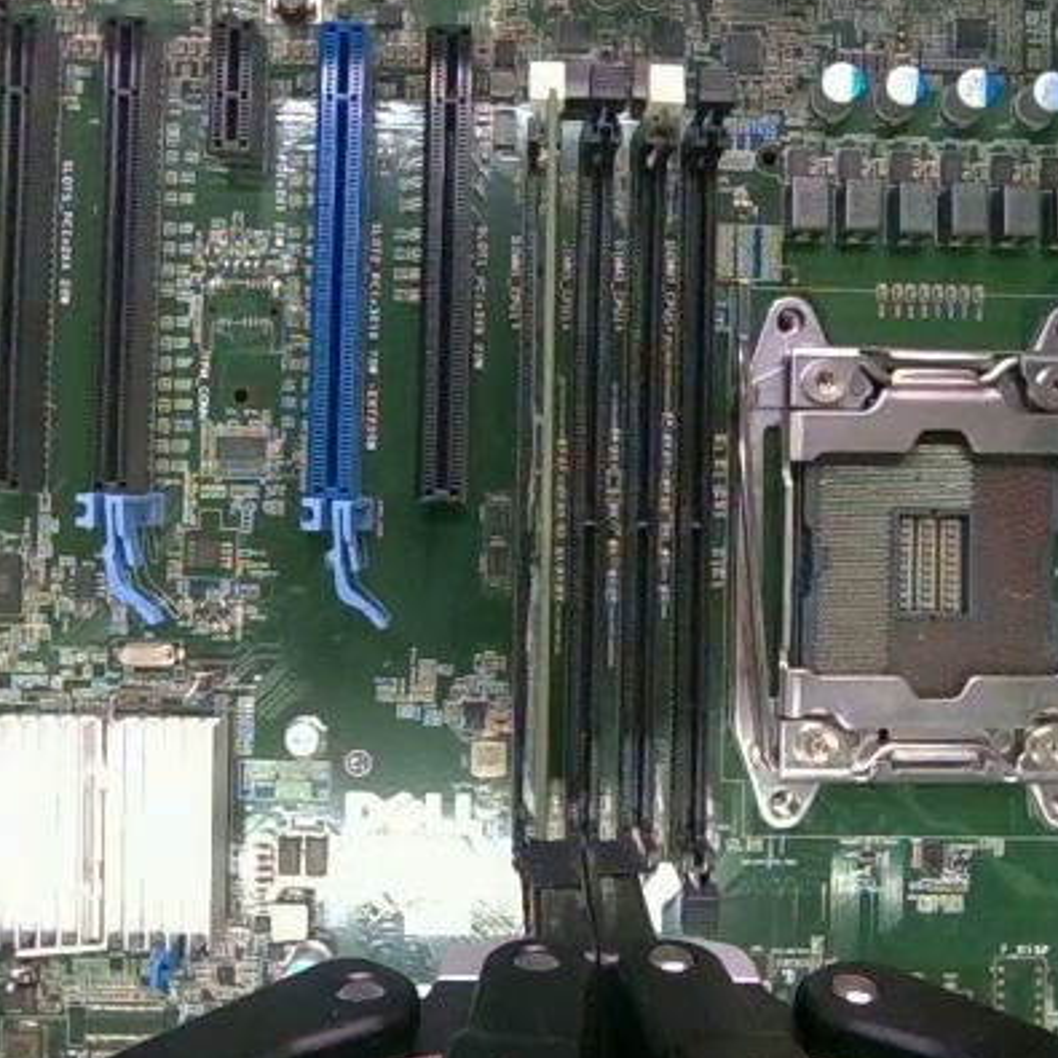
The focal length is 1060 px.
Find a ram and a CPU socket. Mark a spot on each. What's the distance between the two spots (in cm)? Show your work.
Ram: pixel (534, 470), depth ≈ 20.2 cm
CPU socket: pixel (936, 555), depth ≈ 20.6 cm
Offset in the image plane ≈ 8.0 cm
Depth offset = 20.6 − 20.2 = 0.4 cm
Total distance = √(offset in the image plane² + depth offset²) = √(8.0² + 0.4²) = 8.0 cm
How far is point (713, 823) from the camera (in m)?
0.206
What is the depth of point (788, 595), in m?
0.203
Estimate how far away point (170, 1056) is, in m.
0.082
